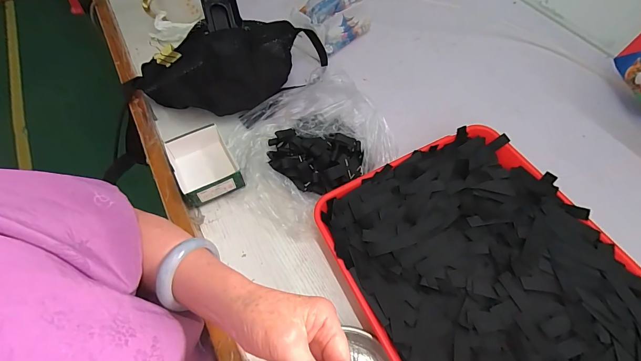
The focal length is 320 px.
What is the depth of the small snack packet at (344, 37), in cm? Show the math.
Endpoints: (325, 48), (369, 19)
True size: about 10.3 cm
Size in pixels = sqrt((369 - 325)^2 + (48 - 19)^2) = 53 px
Depth = focal length * true size / size in pixels = 320 * 10.3 / 53 = 62.2 cm
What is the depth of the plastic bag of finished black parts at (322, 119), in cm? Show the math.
Endpoints: (245, 203), (364, 94)
True size: about 24.2 cm
Size in pixels = sqrt((364 - 245)^2 + (203 - 94)^2) = 161 px
Depth = focal length * true size / size in pixels = 320 * 24.2 / 161 = 48.1 cm
